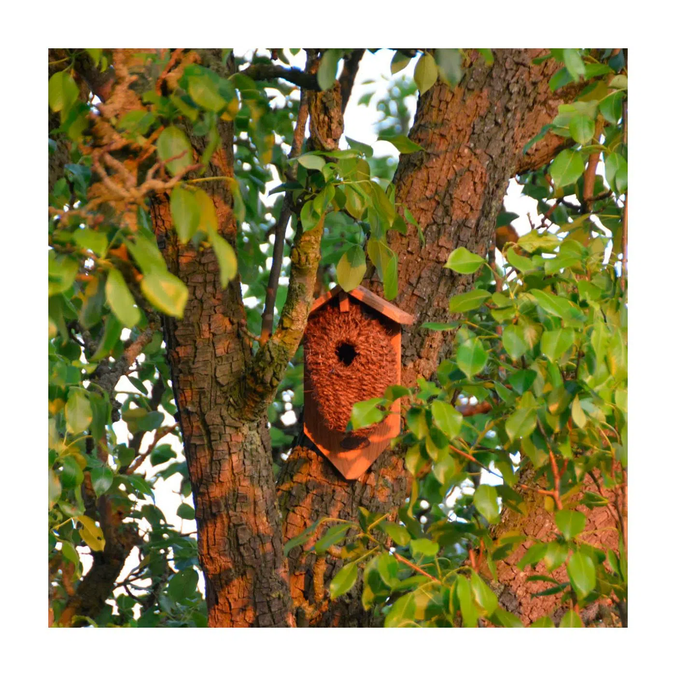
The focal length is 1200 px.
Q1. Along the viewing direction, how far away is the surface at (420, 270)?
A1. 2.05 metres

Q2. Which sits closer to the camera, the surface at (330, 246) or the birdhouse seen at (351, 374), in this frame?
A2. the birdhouse seen at (351, 374)

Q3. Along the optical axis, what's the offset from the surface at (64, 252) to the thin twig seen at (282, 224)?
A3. 0.52 metres

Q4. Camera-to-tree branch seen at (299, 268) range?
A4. 1.86 metres

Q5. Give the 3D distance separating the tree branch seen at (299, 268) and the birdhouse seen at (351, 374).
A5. 0.25 metres

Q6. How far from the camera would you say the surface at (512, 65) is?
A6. 2.05 metres

